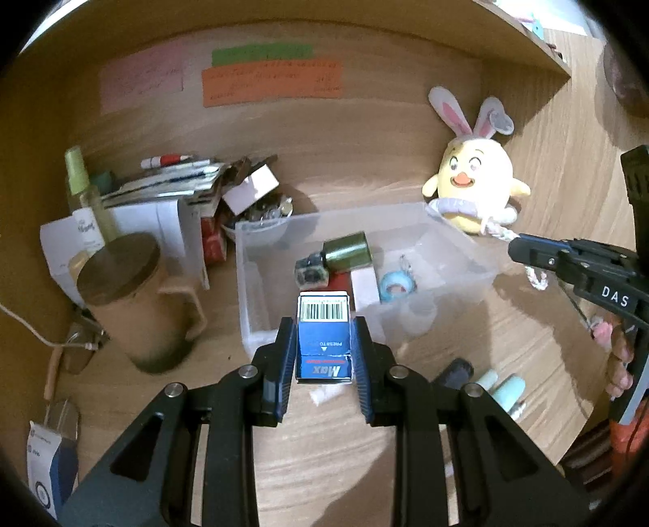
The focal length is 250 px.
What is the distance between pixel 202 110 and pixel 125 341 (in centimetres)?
31.3

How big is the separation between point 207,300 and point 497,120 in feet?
1.840

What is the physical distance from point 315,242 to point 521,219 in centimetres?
40.0

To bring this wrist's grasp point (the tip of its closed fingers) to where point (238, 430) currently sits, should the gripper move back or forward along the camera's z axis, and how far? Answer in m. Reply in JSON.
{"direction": "back", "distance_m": 0.081}

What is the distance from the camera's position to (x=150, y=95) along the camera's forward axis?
234 millimetres

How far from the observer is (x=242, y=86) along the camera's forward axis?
0.279 meters

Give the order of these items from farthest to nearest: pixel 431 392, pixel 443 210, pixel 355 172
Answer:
1. pixel 355 172
2. pixel 443 210
3. pixel 431 392

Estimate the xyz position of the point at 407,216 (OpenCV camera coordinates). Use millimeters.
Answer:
(118, -65, 336)

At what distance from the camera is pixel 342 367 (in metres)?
0.109

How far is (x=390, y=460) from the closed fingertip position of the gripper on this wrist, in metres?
0.131

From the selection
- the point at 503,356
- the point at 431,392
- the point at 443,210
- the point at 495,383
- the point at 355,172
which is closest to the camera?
the point at 431,392

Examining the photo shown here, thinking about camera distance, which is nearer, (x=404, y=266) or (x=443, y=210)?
(x=404, y=266)

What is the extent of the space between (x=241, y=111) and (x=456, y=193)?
366 mm

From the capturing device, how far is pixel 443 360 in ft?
0.708

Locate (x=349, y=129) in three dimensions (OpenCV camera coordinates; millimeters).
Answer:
(40, -216, 365)

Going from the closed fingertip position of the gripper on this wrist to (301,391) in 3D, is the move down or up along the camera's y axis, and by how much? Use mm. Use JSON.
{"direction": "down", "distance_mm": 78}

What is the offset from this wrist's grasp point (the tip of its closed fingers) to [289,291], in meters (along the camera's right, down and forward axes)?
(-0.042, 0.001, 0.164)

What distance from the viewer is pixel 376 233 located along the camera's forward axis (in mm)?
337

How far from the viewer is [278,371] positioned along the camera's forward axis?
78 millimetres

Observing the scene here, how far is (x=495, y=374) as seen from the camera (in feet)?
0.592

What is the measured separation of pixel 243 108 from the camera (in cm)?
30.0

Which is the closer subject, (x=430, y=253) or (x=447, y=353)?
(x=447, y=353)

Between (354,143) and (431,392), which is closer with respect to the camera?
(431,392)

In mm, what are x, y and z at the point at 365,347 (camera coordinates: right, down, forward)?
(16, 33, 92)

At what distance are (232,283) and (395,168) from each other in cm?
34.7

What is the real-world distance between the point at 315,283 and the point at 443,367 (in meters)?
0.165

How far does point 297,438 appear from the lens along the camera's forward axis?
0.161 m
